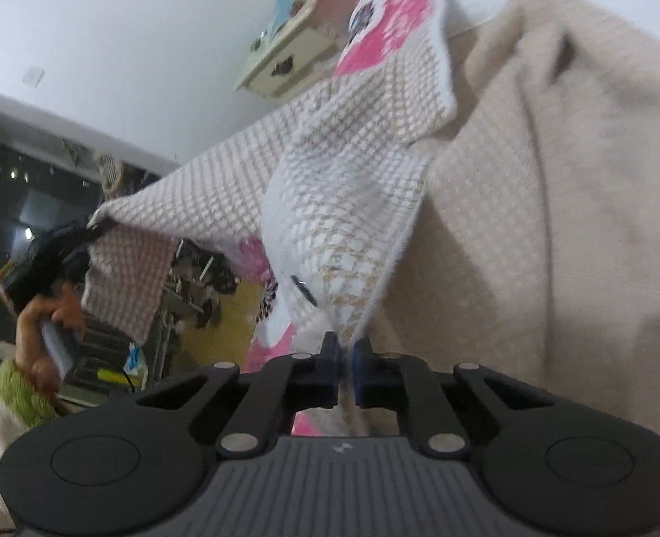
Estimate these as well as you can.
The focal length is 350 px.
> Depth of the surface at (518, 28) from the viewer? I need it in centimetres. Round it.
24 centimetres
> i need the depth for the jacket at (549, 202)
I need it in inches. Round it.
8 inches
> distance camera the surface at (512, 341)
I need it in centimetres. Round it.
19 centimetres
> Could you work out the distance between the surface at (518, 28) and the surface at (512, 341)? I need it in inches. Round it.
11 inches
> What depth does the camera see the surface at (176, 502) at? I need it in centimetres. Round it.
4 centimetres
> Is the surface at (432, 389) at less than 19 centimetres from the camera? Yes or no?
yes
